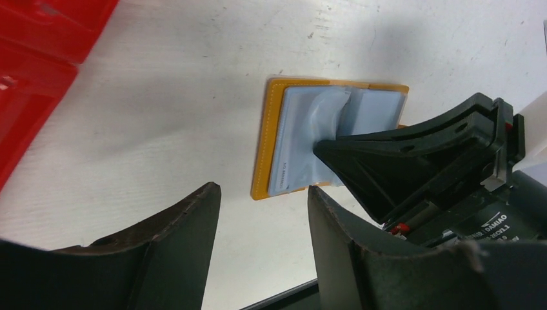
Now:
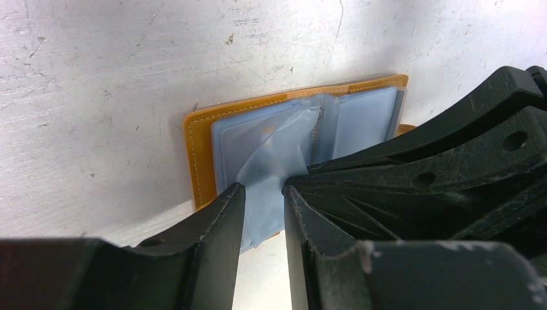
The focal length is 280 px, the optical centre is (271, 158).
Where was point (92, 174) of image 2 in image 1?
[214, 97]
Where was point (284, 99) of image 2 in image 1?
[328, 84]
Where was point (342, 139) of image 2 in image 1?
[360, 122]
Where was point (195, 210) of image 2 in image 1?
[257, 146]
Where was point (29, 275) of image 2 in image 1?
on the gripper
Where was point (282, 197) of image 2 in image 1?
[314, 156]
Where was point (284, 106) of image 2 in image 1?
[328, 88]
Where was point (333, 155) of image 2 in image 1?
[352, 132]
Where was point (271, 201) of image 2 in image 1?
[306, 158]
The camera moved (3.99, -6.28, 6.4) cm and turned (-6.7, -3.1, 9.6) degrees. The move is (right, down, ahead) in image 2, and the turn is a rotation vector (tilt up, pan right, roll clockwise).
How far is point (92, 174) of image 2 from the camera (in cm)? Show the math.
Same point in image 1: (214, 97)
Lens distortion: small
With the camera's turn undone = (214, 97) rotated by (6.7, 3.1, -9.6) degrees = (216, 72)
Disparity in x = 216 - 92 = 124 px
Pixels from centre = 216 - 271 = -55 px
Depth = (focal length * move right - pixels from centre * move ahead) / disparity = (280 * 3.99 - (-55) * 6.4) / 124 = (1117.2 - (-352)) / 124 = 1469.2 / 124 = 11.8 cm
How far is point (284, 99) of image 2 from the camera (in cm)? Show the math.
Same point in image 1: (328, 84)
Lens distortion: small
With the camera's turn undone = (328, 84) rotated by (6.7, 3.1, -9.6) degrees = (330, 36)
Disparity in y = 36 - 99 = -63 px
Pixels from centre = 36 - 158 = -122 px
Depth = (focal length * move down - pixels from centre * move ahead) / disparity = (280 * (-6.28) - (-122) * 6.4) / (-63) = (-1758.4 - (-780.8)) / (-63) = -977.6 / (-63) = 15.5 cm
